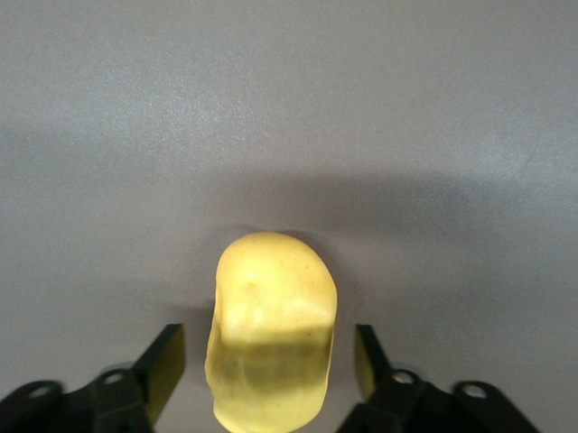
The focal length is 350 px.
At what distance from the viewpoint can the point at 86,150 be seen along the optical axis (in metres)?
0.165

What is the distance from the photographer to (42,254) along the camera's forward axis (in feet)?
0.571

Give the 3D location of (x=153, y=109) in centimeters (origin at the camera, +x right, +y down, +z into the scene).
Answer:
(-6.4, -5.2, 16.2)

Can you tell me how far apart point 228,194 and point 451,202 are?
4.21 inches

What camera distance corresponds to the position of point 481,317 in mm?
177

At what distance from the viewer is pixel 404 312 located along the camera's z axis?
17.7 centimetres

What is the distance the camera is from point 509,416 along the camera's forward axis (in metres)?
0.091

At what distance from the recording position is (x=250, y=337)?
134 millimetres

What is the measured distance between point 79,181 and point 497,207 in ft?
0.663

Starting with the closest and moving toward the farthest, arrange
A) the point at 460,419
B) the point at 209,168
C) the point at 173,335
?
the point at 460,419
the point at 173,335
the point at 209,168

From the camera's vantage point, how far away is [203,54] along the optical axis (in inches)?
6.22

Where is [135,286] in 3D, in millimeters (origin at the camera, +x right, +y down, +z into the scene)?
(-79, 33, 176)

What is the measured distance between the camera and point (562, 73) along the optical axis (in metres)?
0.158

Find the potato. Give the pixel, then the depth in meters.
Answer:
(272, 299), 0.132 meters

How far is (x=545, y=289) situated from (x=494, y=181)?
0.202 ft

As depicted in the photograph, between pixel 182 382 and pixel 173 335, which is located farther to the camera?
pixel 182 382

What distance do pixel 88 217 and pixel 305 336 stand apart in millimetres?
120

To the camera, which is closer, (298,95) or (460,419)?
(460,419)
